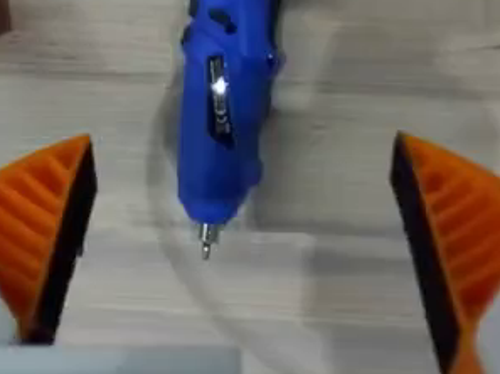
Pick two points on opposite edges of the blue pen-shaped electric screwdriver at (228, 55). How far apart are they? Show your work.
Physical size ≈ 5.4 cm
Endpoints: (183, 52), (280, 60)
Size in pixels = sqrt((280 - 183)^2 + (60 - 52)^2) = 97 px
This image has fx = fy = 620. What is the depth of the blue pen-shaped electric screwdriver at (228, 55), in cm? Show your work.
Distance from the camera = focal length * physical size / size in pixels = 620 * 5.4 / 97 = 34.5 cm
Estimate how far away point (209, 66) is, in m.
0.329
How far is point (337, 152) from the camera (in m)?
0.375
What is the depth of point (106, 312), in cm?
39.4
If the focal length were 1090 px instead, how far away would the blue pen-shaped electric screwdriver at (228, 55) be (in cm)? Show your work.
Distance from the camera = focal length * physical size / size in pixels = 1090 * 5.4 / 97 = 60.7 cm
